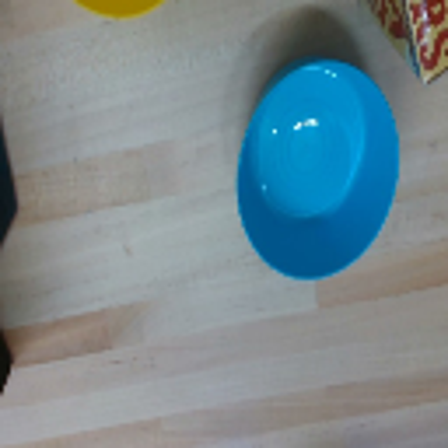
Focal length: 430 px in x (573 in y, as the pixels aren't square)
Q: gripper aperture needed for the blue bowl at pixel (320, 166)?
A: 11.8 centimeters.
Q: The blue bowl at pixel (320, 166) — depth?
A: 35.4 centimeters.
